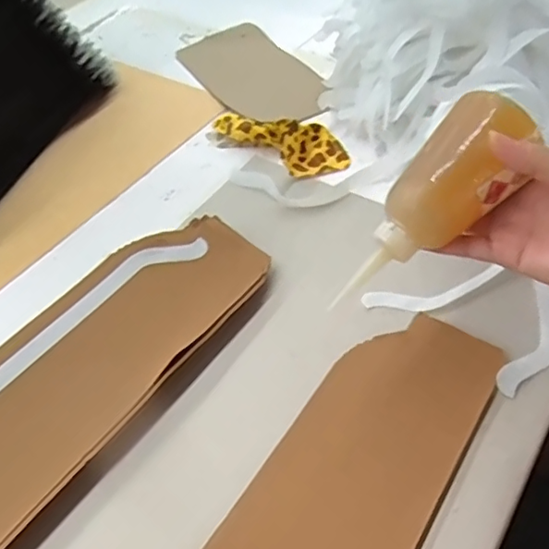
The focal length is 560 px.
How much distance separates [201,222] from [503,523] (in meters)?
0.330

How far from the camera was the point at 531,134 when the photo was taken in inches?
13.95

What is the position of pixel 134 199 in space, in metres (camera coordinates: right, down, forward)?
(-0.146, -0.079, 0.585)

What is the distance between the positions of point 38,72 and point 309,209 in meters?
0.349

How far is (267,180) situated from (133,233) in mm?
144

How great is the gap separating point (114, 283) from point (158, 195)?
0.502 ft

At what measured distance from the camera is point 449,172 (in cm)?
34.5

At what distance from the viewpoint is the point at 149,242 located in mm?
487

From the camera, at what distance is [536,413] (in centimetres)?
40.1

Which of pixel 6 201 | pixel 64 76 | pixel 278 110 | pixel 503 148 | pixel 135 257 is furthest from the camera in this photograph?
pixel 278 110

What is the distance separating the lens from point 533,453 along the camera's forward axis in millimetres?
380

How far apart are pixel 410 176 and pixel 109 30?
0.644 m

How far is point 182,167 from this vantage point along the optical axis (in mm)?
615

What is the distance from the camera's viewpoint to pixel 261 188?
1.875 ft

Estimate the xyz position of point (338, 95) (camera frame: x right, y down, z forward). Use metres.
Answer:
(0.072, -0.200, 0.627)

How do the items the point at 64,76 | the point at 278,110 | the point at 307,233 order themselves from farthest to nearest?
the point at 278,110 → the point at 64,76 → the point at 307,233

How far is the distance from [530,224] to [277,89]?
1.537 feet

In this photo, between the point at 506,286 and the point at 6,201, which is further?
the point at 6,201

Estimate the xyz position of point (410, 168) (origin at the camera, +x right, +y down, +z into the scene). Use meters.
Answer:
(0.090, -0.070, 0.368)

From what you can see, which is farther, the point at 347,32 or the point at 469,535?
the point at 347,32

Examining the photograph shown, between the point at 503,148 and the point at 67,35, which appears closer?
the point at 503,148

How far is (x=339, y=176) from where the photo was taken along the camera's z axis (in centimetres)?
58.4

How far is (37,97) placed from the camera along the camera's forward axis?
2.070ft
